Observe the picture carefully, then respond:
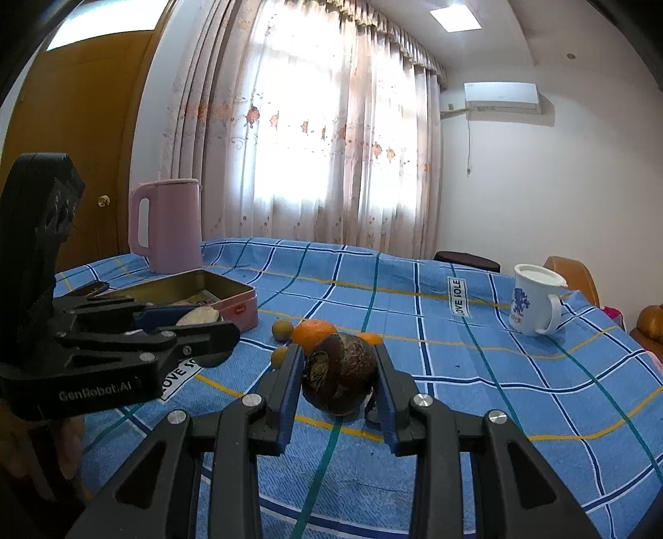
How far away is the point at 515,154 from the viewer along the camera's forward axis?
1720 mm

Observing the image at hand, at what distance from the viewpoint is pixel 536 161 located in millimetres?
1580

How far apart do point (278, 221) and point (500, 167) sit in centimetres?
212.4

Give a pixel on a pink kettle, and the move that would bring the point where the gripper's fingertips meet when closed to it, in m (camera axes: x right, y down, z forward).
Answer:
(168,224), offset (-0.367, -0.171, 0.335)

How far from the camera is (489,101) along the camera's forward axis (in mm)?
1623

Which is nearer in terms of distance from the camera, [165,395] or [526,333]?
[165,395]

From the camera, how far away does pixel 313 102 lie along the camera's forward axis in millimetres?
1230

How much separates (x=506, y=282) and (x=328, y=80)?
1578 millimetres

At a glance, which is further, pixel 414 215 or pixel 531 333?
pixel 414 215

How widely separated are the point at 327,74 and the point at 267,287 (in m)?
1.560

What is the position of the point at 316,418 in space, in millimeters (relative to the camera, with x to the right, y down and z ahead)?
(-13, 101, 174)

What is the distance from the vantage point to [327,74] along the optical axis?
3.982ft

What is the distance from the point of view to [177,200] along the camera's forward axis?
0.459 m

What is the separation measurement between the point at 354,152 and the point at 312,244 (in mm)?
1249

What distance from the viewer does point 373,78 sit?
1398mm

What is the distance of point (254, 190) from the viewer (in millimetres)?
1188

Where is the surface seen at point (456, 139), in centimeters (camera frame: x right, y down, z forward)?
(127.2, -152.7, 211.5)

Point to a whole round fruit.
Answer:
(340,373)

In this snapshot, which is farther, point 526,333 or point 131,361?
point 526,333
